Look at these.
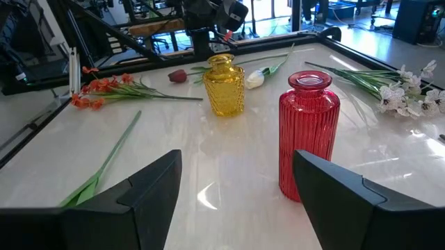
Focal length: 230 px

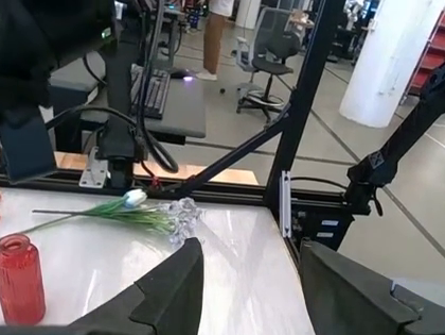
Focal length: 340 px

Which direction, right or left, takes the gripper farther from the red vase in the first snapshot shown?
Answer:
Left.
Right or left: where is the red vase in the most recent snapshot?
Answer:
Left.
